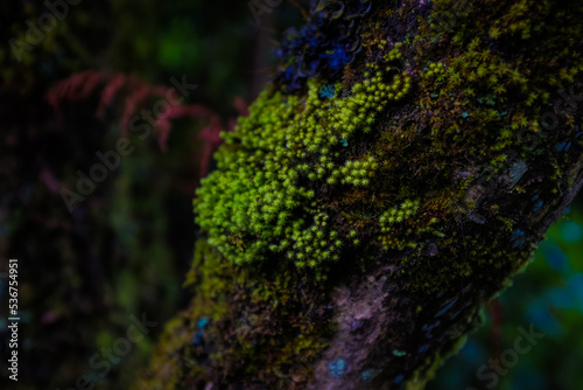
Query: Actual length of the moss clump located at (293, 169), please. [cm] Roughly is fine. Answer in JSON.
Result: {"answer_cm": 11}
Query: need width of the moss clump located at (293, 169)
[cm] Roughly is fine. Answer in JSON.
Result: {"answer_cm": 6}
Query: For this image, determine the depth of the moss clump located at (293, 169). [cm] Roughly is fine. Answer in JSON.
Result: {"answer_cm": 20}
